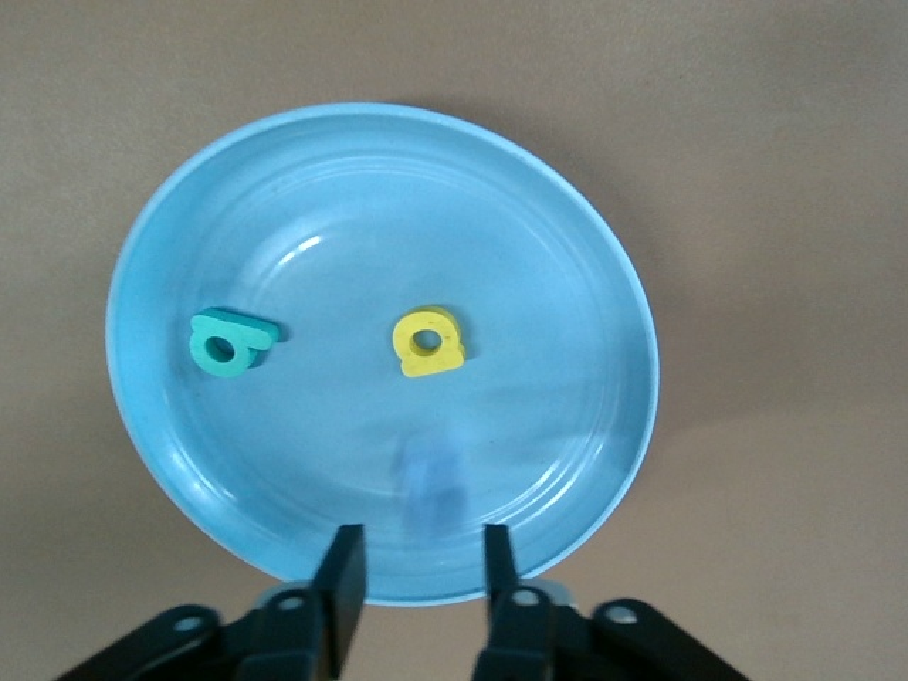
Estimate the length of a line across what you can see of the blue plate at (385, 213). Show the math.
Real size: about 19.4 cm
Opposite edges: (113, 279), (653, 427)
Size in pixels = sqrt((653 - 113)^2 + (427 - 279)^2) = 560 px
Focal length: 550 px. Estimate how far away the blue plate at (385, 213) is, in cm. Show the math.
Depth = focal length * real size / size in pixels = 550 * 19.4 / 560 = 19.1 cm
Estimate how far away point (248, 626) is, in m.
0.12
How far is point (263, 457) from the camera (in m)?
0.23
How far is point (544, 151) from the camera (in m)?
0.18
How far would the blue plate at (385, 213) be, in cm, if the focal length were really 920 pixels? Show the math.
Depth = focal length * real size / size in pixels = 920 * 19.4 / 560 = 31.9 cm
